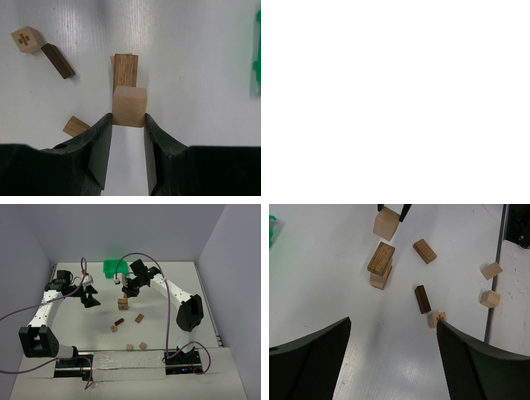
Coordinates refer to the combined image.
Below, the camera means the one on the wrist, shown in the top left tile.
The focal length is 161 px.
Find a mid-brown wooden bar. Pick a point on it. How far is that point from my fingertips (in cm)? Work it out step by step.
Where the fingertips would meet: pixel (127, 117), depth ≈ 14.9 cm
Mid-brown wooden bar: pixel (125, 69), depth ≈ 20.5 cm
Ahead = object depth - fingertip depth = 20.5 - 14.9 = 5.6 cm
Right of the fingertips ≈ -0.5 cm
Down from the fingertips ≈ -5.3 cm
Total distance = √(ahead² + right² + down²) = √(5.6² + (-0.5)² + (-5.3)²) = 7.7 cm
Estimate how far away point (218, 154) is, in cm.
3.3
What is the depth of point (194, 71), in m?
0.30
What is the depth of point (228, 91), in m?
0.32
